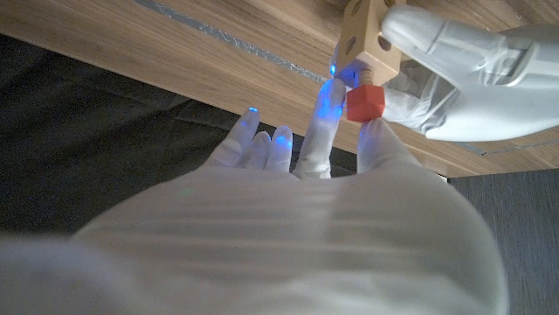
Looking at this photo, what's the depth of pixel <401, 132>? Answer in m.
0.513 meters
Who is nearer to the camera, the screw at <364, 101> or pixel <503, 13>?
The screw at <364, 101>
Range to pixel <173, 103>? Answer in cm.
50.3 centimeters
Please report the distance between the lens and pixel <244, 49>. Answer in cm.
32.8 centimeters
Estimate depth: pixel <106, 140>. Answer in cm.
44.2 centimeters
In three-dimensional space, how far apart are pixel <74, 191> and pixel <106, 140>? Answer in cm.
11.4 centimeters
